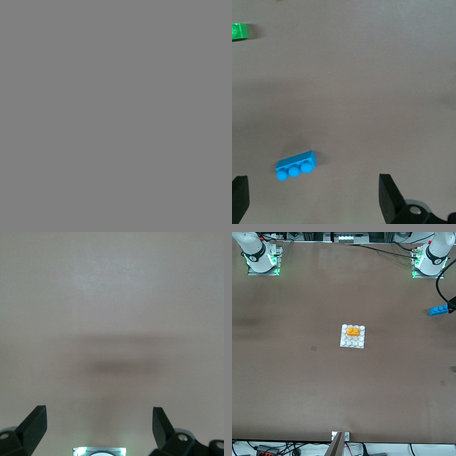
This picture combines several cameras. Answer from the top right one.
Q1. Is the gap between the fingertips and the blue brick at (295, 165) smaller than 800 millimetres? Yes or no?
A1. yes

